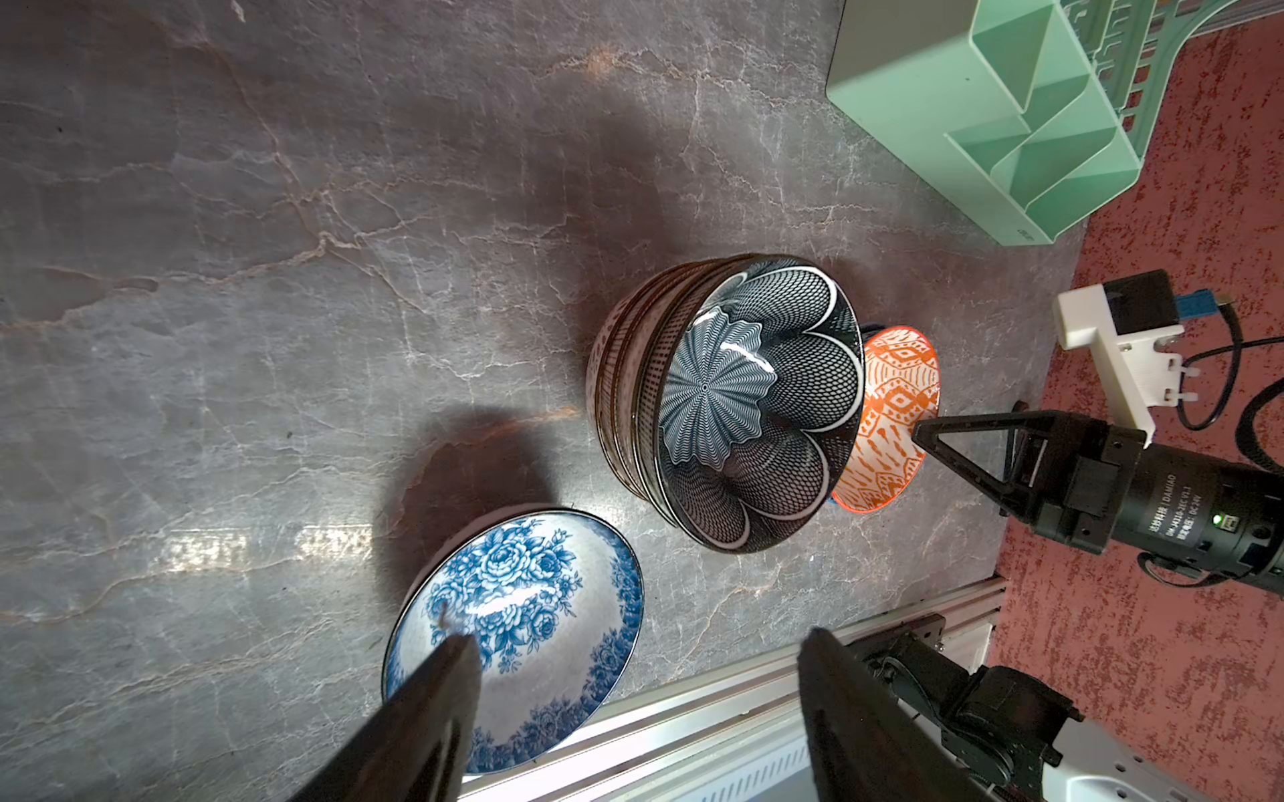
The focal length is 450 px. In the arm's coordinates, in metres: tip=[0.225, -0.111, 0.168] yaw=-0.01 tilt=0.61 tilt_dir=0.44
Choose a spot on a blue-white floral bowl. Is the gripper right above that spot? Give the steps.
Blue-white floral bowl: at (542, 583)
Where the gripper would land: (469, 445)
Offset right in the picture ≈ 0.030 m
Offset up in the picture ≈ -0.077 m
Picture right, in the arm's axes = (cos(yaw), sin(yaw)) = (cos(-0.01), sin(-0.01)) = (1.000, -0.010)
Picture up, in the arm's axes = (-sin(yaw), cos(yaw)) = (0.010, 1.000)
Move = offset right × picture right + offset up × picture up = 0.030 × (1.000, -0.010) + (-0.077) × (0.010, 1.000) = (0.029, -0.077) m
New position = tip + move = (0.225, -0.111) + (0.029, -0.077) = (0.254, -0.188) m
Distance to move = √(0.029² + (-0.077)²) = 0.082 m
Lined up (within 0.02 m)? 0.082 ≥ 0.02, so no
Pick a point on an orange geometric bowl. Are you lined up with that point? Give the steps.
Orange geometric bowl: at (903, 365)
Where the gripper would land: (469, 445)
Offset right in the picture ≈ 0.275 m
Offset up in the picture ≈ 0.023 m
Picture right, in the arm's axes = (cos(yaw), sin(yaw)) = (cos(-0.01), sin(-0.01)) = (1.000, -0.010)
Picture up, in the arm's axes = (-sin(yaw), cos(yaw)) = (0.010, 1.000)
Move = offset right × picture right + offset up × picture up = 0.275 × (1.000, -0.010) + 0.023 × (0.010, 1.000) = (0.275, 0.020) m
New position = tip + move = (0.225, -0.111) + (0.275, 0.020) = (0.500, -0.091) m
Distance to move = √(0.275² + 0.020²) = 0.276 m
Lined up (within 0.02 m)? 0.276 ≥ 0.02, so no
